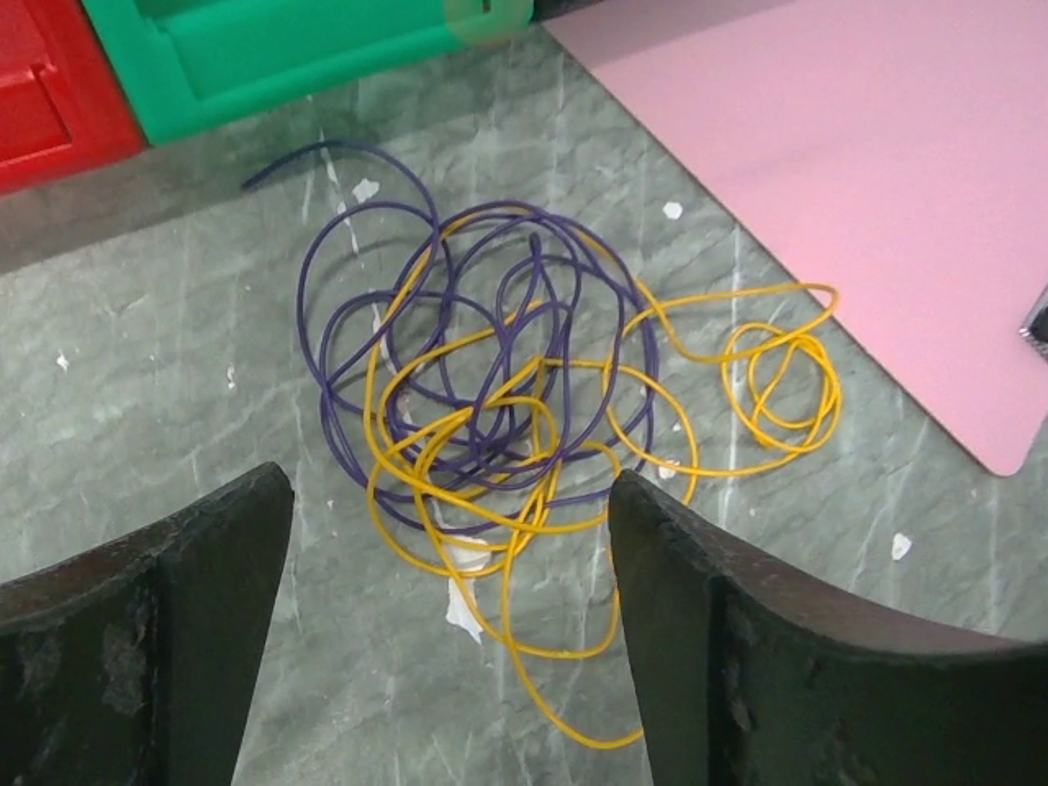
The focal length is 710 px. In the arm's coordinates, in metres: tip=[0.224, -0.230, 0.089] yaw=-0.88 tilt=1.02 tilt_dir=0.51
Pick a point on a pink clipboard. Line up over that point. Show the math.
Pink clipboard: at (909, 131)
Going straight down, the gripper lands at: (391, 477)
Gap right in the picture ~ 0.211 m
Gap up in the picture ~ 0.144 m
Picture right, in the arm's axes = (cos(yaw), sin(yaw)) = (cos(-0.88), sin(-0.88)) = (0.637, -0.771)
Picture up, in the arm's axes = (-sin(yaw), cos(yaw)) = (0.771, 0.637)
Move = gap right * picture right + gap up * picture up = 0.211 * (0.637, -0.771) + 0.144 * (0.771, 0.637) = (0.245, -0.071) m
Target = tip + move = (0.224, -0.230) + (0.245, -0.071) = (0.469, -0.301) m
Length of the move = sqrt(0.245**2 + (-0.071)**2) = 0.255 m
Lined up before moving (within 0.02 m)? 0.255 >= 0.02, so no
